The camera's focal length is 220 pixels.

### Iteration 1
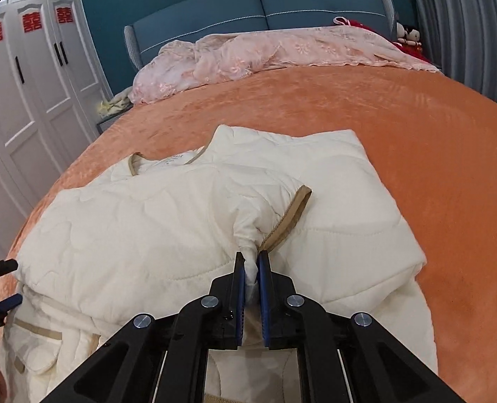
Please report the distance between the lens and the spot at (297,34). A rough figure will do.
84 centimeters
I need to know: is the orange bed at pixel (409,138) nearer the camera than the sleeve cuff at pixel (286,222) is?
no
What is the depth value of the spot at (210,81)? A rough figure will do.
88 centimeters
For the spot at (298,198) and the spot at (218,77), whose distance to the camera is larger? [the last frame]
the spot at (218,77)

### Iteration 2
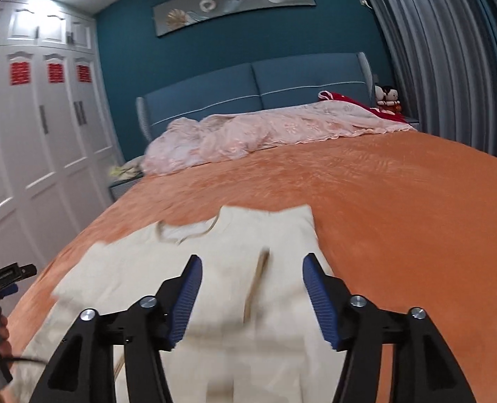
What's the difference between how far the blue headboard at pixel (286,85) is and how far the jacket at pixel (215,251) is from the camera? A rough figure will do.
111 centimeters
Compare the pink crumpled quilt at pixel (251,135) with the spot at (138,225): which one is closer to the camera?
the spot at (138,225)
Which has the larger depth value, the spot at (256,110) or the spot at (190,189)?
the spot at (256,110)
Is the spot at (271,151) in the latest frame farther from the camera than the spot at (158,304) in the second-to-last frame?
yes
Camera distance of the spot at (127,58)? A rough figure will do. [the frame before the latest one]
128 centimeters
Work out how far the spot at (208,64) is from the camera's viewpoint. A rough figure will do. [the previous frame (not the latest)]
87 centimeters
